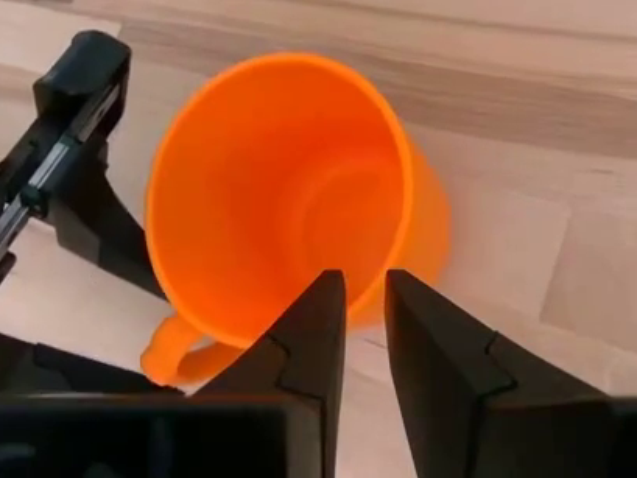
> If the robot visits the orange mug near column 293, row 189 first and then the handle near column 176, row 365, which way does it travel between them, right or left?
Left
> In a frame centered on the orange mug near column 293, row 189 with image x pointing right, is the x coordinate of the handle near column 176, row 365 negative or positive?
Negative
